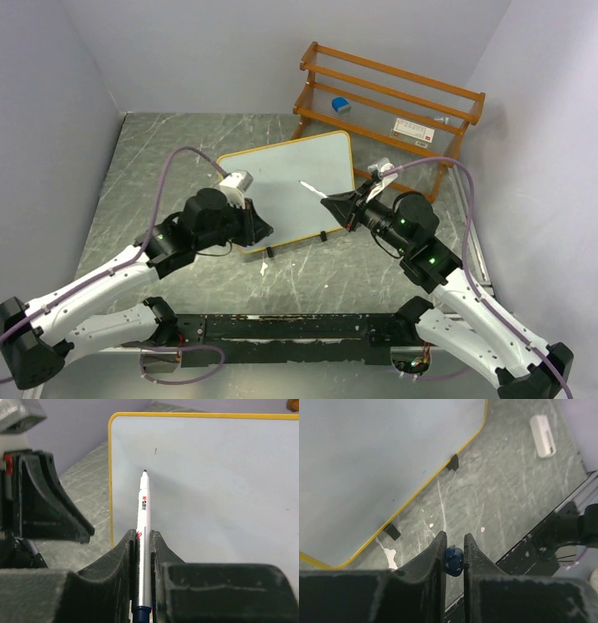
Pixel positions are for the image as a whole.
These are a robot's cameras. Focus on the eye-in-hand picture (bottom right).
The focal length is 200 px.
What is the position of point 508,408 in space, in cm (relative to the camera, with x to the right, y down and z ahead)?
(14.2, -24.2, 46.4)

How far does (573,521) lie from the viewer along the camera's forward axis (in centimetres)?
42.4

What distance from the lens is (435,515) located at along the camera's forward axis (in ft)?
1.163

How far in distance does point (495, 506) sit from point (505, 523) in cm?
4.3

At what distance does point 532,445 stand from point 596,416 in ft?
0.823

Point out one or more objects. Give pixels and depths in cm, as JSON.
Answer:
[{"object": "blue pen cap", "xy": [454, 560], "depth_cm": 11.8}]

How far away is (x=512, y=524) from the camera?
0.428m

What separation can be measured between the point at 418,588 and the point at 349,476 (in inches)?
6.14

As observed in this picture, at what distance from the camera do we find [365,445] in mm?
181

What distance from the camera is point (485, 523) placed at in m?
0.397

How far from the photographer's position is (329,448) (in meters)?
0.154

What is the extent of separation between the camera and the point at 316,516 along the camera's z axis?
177 millimetres

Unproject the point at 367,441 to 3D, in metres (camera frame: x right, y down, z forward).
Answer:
(-0.070, -0.060, 0.181)

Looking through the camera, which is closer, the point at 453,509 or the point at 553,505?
the point at 453,509

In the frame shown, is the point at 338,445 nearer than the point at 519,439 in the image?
Yes

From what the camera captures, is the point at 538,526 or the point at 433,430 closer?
the point at 433,430

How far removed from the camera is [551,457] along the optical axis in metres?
0.514

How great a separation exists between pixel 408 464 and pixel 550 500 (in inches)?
15.51
